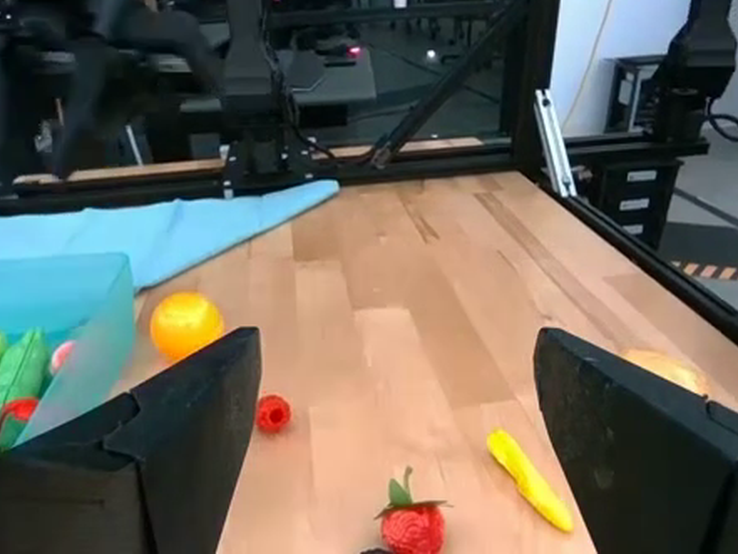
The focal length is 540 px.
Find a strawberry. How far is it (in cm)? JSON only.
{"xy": [410, 526], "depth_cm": 26.4}
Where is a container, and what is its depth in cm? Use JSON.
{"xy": [66, 295], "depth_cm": 45.0}
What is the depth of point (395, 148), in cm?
74.5
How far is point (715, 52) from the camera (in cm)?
73.2
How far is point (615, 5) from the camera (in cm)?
308.8
